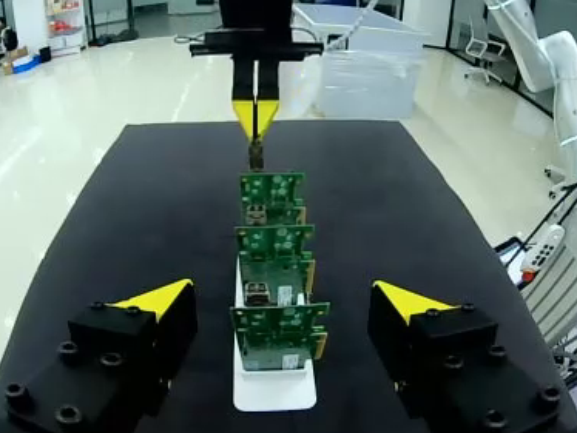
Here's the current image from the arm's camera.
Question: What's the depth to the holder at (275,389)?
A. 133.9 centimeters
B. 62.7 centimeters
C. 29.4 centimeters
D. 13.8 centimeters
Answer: C. 29.4 centimeters

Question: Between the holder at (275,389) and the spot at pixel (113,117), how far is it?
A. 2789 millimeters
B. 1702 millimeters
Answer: A. 2789 millimeters

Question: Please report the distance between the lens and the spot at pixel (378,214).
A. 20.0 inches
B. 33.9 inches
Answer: A. 20.0 inches

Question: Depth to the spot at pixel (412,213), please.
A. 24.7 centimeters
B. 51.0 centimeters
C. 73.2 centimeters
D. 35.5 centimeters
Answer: B. 51.0 centimeters

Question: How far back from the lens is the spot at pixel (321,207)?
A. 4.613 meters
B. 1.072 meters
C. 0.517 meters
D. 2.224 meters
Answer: C. 0.517 meters

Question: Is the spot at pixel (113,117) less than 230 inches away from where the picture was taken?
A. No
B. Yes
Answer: B. Yes

